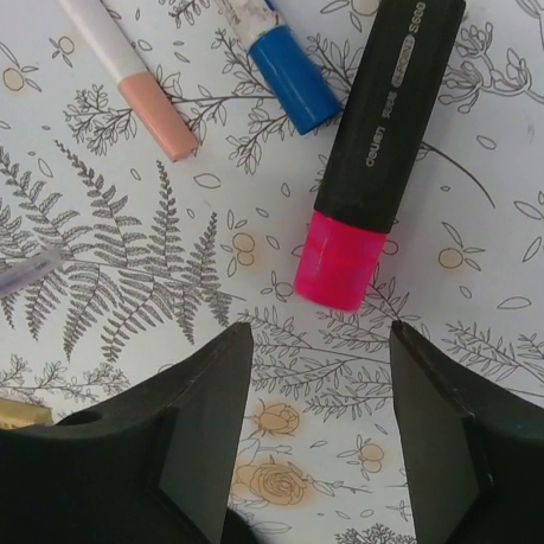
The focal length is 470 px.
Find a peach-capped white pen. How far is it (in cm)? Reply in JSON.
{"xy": [155, 108], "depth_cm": 16.0}
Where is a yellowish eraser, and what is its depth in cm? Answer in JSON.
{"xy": [8, 415], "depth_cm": 22.7}
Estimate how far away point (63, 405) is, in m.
0.232
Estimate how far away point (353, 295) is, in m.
0.165
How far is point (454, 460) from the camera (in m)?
0.076
